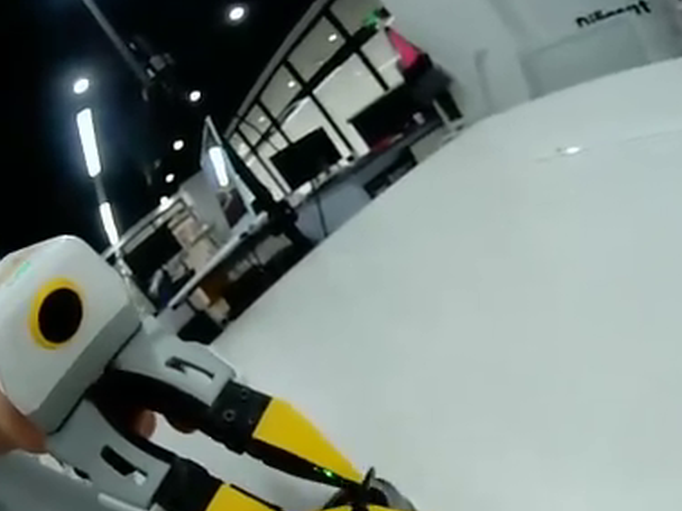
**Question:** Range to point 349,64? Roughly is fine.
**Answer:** 345 cm

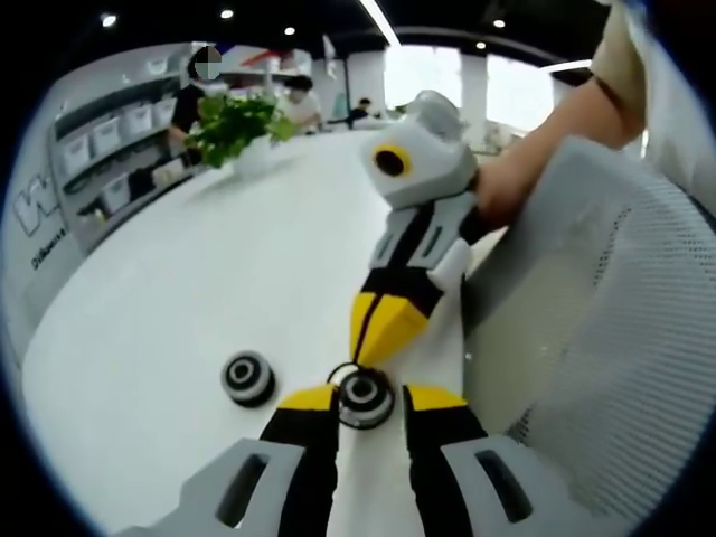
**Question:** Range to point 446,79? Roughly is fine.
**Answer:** 331 cm

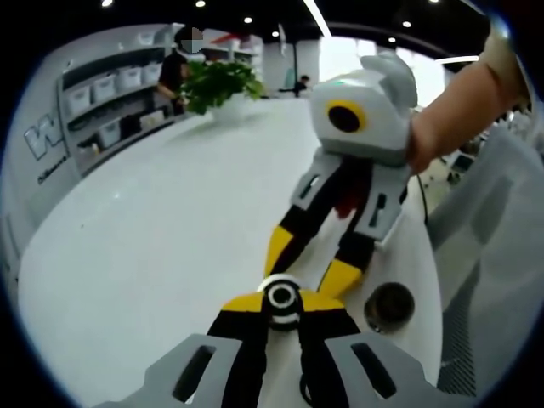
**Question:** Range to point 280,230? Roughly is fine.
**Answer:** 15 cm

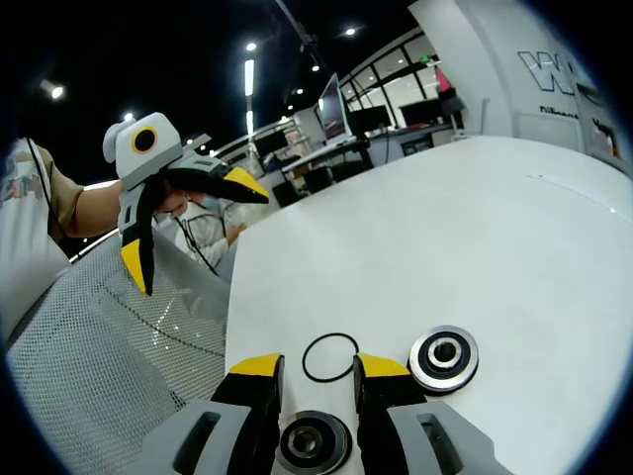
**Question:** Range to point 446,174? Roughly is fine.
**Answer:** 37 cm

